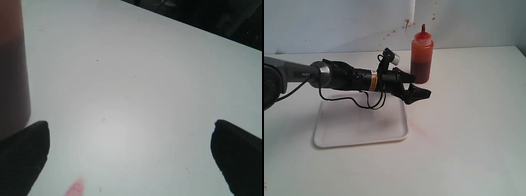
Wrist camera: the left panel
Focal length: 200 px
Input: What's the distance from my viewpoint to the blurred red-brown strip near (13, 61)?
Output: 5.3 in.
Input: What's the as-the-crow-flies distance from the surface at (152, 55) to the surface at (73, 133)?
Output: 8.0 in.
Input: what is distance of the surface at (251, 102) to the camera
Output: 12.4 in.
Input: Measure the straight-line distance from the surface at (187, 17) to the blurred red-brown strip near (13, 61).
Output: 95.3 in.
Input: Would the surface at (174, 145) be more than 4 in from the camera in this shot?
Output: Yes.
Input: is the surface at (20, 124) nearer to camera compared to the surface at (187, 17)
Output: Yes.
